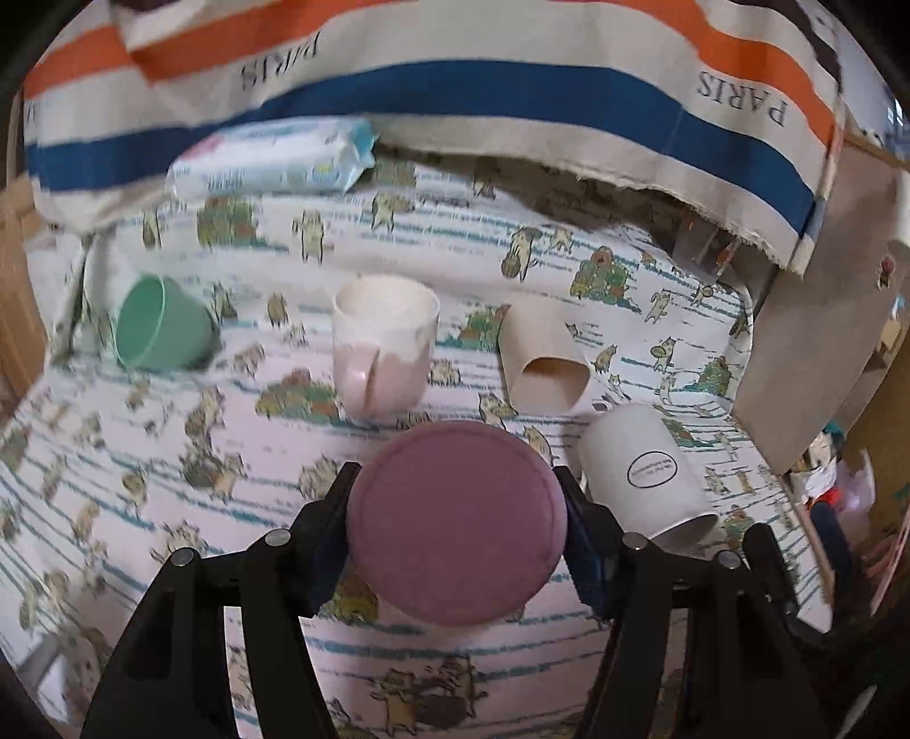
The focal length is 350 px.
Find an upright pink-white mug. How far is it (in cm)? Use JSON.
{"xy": [384, 347], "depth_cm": 24.1}
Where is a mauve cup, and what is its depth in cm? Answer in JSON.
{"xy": [455, 523], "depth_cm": 8.8}
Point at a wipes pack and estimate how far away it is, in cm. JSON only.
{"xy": [273, 157], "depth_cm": 23.7}
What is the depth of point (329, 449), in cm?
25.9
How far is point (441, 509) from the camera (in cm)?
9.0
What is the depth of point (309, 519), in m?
0.082
